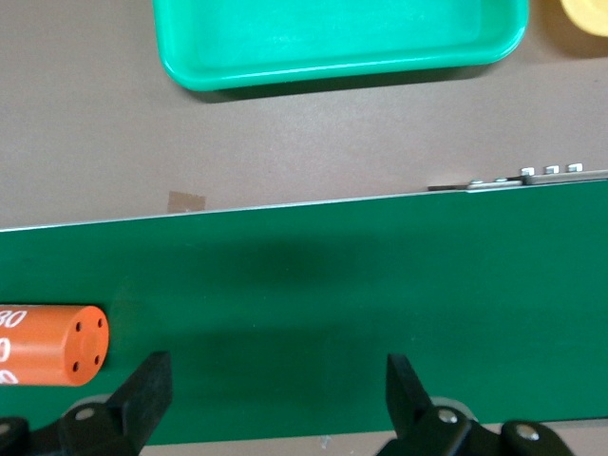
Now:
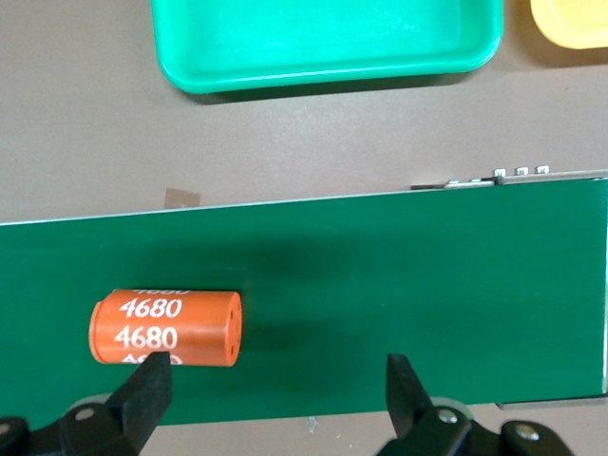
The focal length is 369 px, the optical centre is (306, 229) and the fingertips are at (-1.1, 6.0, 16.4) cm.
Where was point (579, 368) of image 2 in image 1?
out of view
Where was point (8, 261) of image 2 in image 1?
[1, 270]
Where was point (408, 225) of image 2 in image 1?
[427, 229]
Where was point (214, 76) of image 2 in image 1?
[218, 72]
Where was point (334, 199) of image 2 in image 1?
[346, 201]
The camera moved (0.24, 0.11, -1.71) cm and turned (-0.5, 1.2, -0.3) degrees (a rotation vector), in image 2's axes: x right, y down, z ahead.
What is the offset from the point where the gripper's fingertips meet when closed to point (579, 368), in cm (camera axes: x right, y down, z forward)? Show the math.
In image 1: out of view, so can't triangulate
Depth by eye ≈ 24.8 cm
Right of the camera ≈ 18.6 cm
Down from the camera ≈ 9.4 cm
From the fingertips = (right, down, depth) - fingertips = (18.6, 9.4, 24.8) - (-1.1, 6.0, 16.4) = (19.7, 3.4, 8.4) cm
Between the fingers? no
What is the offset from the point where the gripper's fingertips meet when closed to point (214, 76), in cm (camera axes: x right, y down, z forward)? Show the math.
In image 1: (218, 72)
Lens distortion: small
Corrected for the turn = (218, 72) rotated by (0.5, -1.2, 0.3) degrees = (210, 67)
Shift in y = 67 - 76 = -9 px, too small to triangulate
Depth by eye ≈ 27.8 cm
Right of the camera = (x - centre x) · depth / focal length = (214 - 306) · 27.8 / 369 = -6.9 cm
Down from the camera = (y - centre y) · depth / focal length = (76 - 229) · 27.8 / 369 = -11.5 cm
From the fingertips = (right, down, depth) - fingertips = (-6.9, -11.5, 27.8) - (-1.1, 6.0, 16.4) = (-5.8, -17.5, 11.4) cm
Between the fingers? no
